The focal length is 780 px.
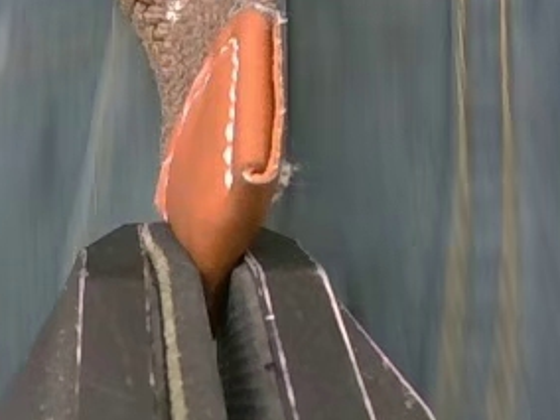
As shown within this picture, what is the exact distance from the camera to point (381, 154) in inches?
6.02

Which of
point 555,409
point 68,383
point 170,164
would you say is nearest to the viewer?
point 68,383

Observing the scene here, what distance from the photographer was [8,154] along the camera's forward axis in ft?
0.586

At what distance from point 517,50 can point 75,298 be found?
0.114 meters

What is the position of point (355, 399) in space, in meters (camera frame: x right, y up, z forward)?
(0.006, -0.016, 0.066)

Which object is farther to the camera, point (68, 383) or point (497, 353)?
point (497, 353)

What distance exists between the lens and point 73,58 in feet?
0.588

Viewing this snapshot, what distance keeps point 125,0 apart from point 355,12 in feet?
0.162

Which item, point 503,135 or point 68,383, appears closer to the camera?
point 68,383

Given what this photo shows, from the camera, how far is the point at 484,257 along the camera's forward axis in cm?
14.8

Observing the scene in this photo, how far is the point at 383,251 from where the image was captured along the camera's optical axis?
149 mm

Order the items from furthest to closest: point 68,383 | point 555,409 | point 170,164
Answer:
point 555,409, point 170,164, point 68,383

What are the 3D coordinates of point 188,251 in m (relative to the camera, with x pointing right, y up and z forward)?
(-0.010, -0.004, 0.079)

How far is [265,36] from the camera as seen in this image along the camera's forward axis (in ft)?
0.269

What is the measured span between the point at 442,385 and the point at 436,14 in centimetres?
7.1

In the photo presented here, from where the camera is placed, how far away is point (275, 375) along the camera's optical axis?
66mm

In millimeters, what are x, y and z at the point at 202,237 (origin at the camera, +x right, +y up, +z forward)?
(-8, -3, 78)

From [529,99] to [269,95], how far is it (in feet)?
0.291

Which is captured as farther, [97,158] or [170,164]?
[97,158]

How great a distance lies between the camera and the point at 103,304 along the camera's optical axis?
69mm

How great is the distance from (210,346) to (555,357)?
91 millimetres

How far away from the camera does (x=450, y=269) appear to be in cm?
14.8

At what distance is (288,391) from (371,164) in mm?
92
